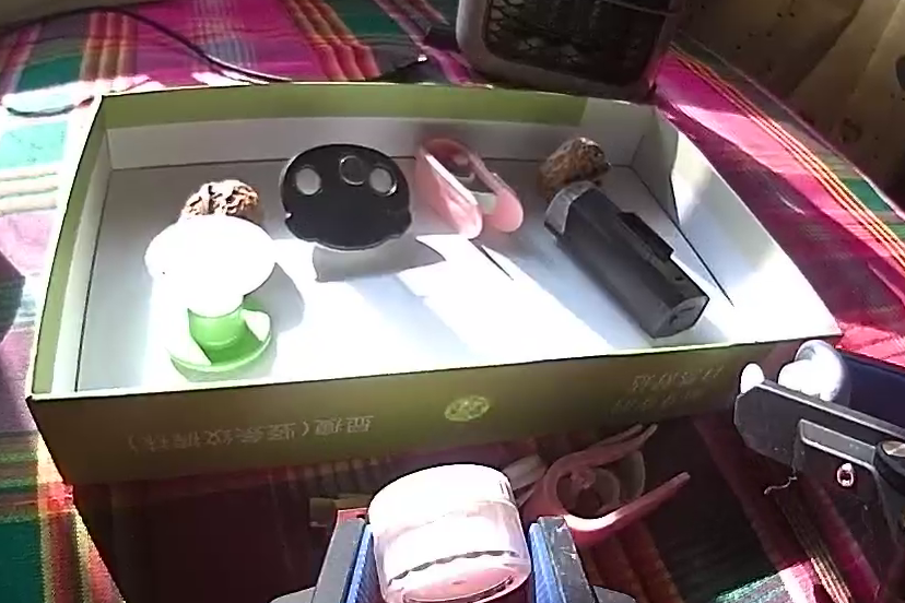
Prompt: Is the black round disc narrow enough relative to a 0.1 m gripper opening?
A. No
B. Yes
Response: B. Yes

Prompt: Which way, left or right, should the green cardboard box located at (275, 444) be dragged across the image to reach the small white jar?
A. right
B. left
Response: A. right

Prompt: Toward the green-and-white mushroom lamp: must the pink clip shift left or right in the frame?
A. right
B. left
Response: B. left

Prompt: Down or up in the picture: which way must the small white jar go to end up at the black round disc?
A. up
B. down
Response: A. up

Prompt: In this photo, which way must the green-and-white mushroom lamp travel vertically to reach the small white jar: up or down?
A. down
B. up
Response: A. down

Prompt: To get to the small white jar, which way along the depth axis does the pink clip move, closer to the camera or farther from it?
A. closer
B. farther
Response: A. closer

